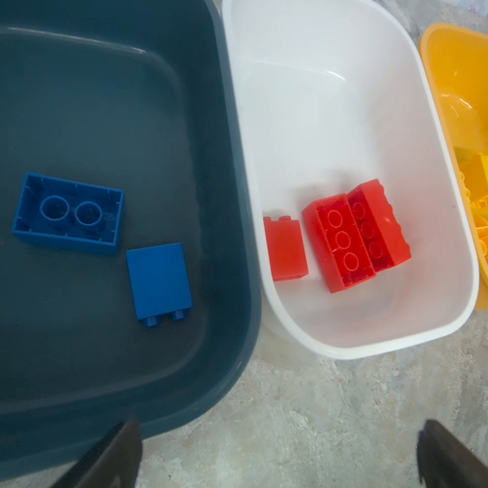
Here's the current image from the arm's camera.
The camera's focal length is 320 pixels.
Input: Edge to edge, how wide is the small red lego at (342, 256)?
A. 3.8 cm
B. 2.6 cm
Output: A.
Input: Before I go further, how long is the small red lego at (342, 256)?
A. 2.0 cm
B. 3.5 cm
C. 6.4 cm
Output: C.
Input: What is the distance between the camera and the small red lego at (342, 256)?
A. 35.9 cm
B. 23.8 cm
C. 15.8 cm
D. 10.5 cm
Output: B.
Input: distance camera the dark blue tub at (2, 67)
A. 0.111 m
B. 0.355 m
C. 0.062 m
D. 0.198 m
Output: D.
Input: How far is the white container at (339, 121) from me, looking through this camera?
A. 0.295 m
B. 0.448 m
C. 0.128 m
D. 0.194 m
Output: A.
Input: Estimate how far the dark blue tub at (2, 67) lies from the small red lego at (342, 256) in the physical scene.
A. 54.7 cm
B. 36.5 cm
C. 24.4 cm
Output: C.
